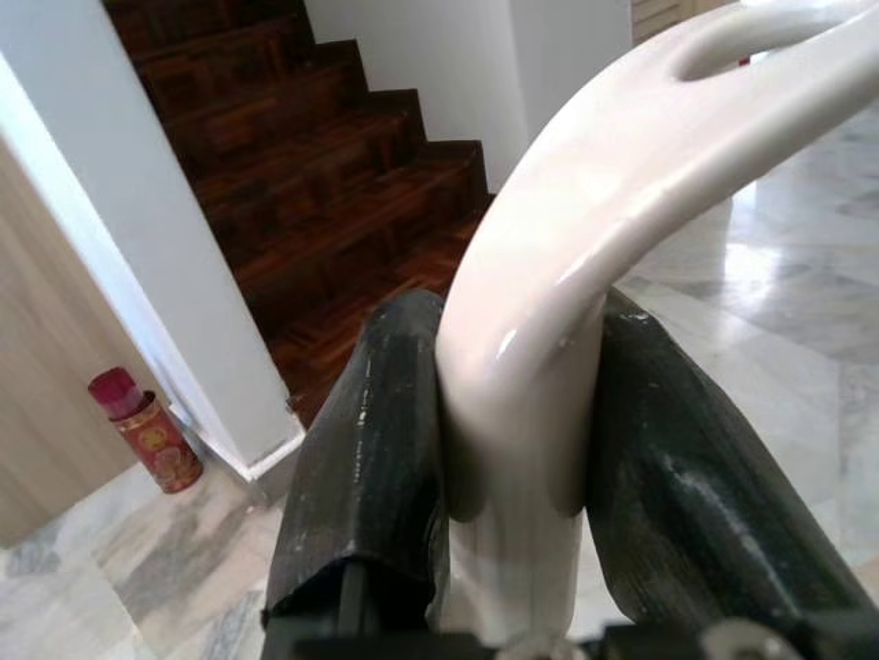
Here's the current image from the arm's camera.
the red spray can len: 30.8cm
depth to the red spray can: 114.5cm
